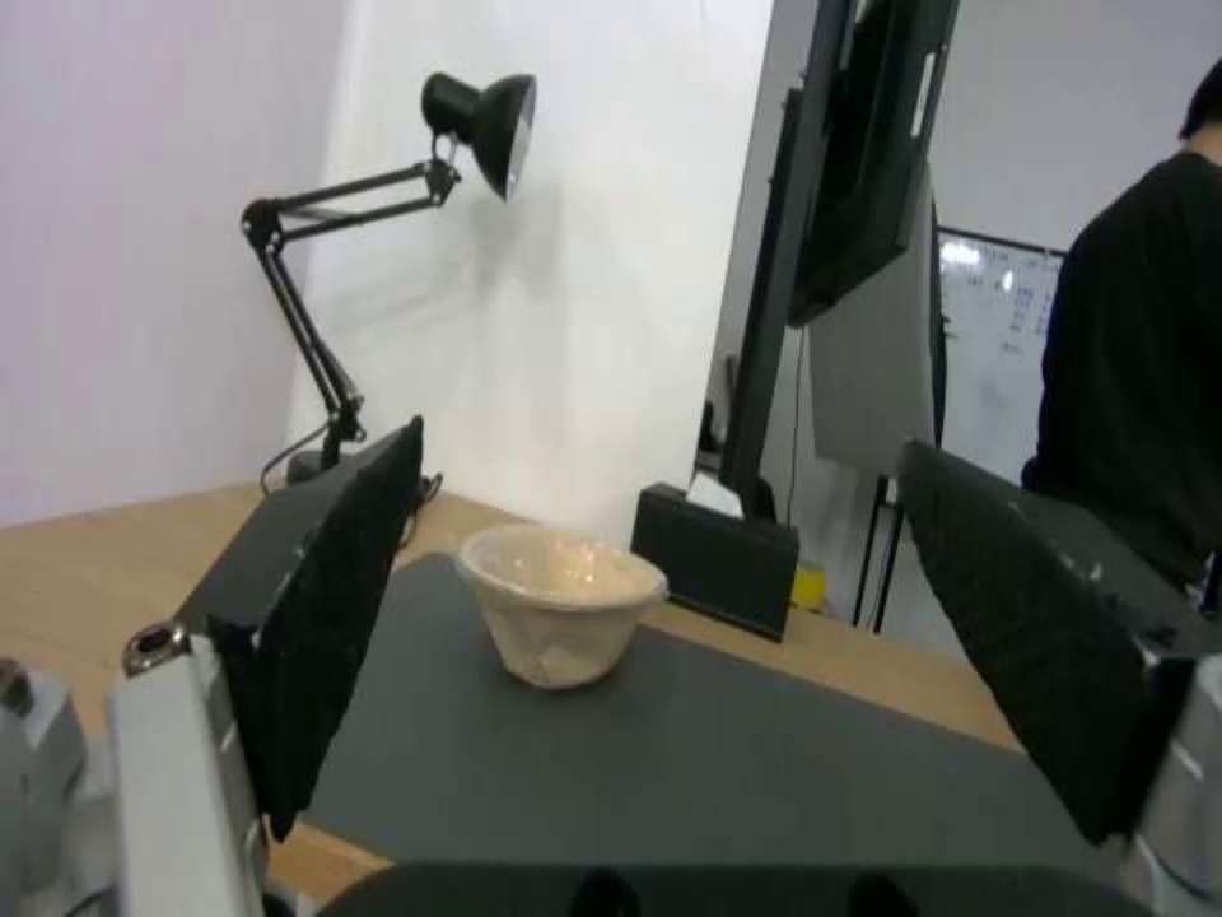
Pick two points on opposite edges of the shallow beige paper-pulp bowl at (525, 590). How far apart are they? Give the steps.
Real size ~ 14.7 cm
Edge pixels: (455, 555), (629, 643)
Apparent size = sqrt((629 - 455)**2 + (643 - 555)**2) = 195 px
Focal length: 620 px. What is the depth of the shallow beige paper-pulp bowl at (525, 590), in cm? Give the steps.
Distance = focal length * real size / apparent size = 620 * 14.7 / 195 = 46.7 cm
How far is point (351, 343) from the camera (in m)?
1.030
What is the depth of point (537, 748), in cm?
41.8
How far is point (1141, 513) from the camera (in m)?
1.144
